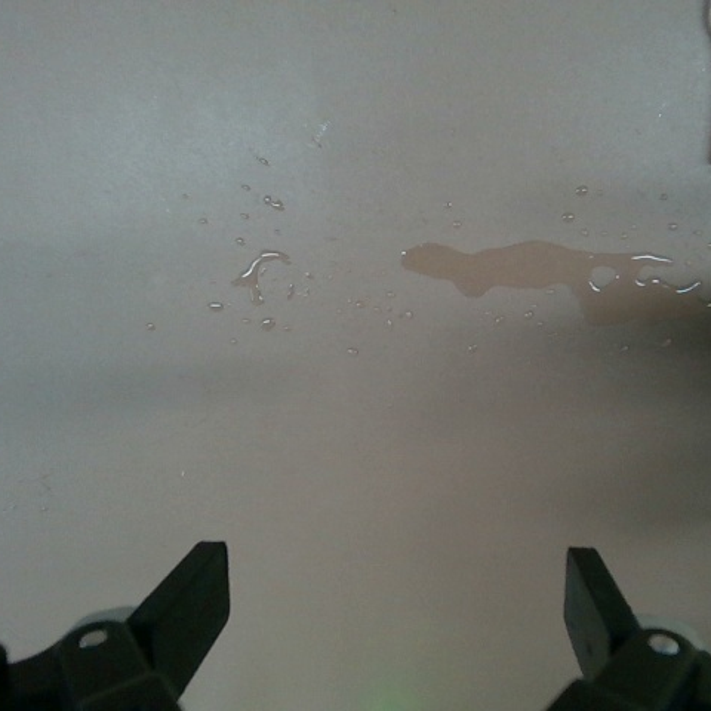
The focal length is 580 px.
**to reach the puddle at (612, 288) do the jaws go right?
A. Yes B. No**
A

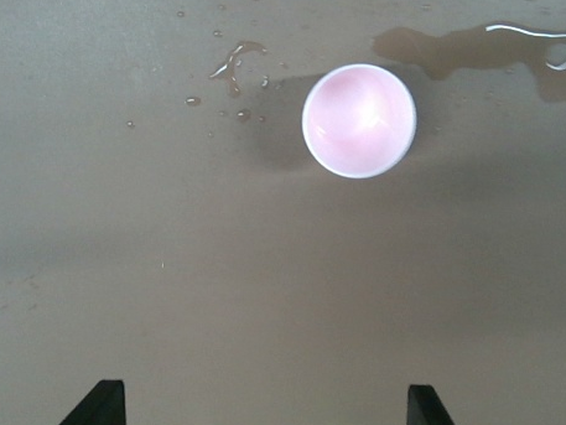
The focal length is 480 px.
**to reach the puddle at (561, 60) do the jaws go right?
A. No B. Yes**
B

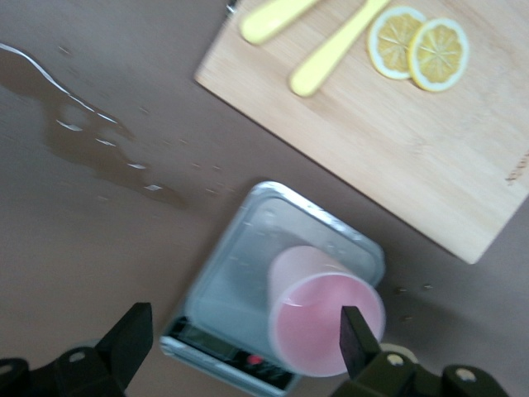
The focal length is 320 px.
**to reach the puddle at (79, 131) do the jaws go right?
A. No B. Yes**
A

